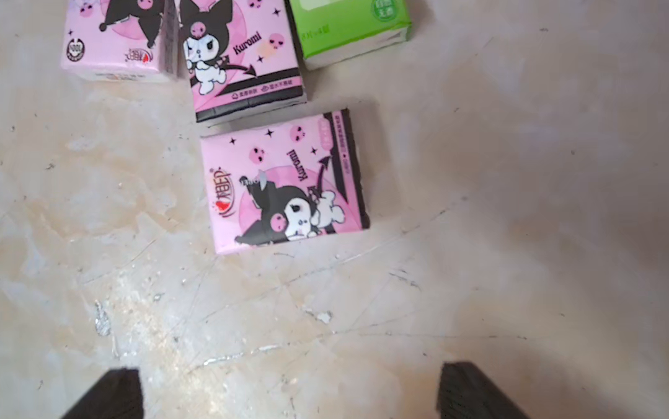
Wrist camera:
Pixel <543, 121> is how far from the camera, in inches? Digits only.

9

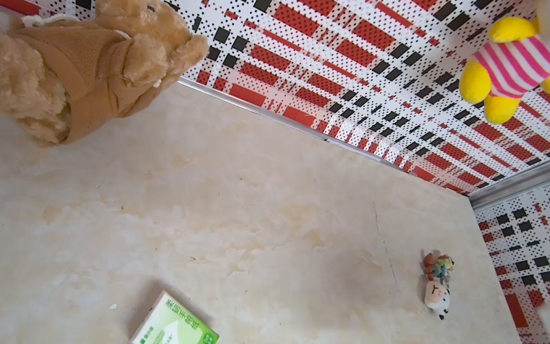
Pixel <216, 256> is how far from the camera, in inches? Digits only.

14

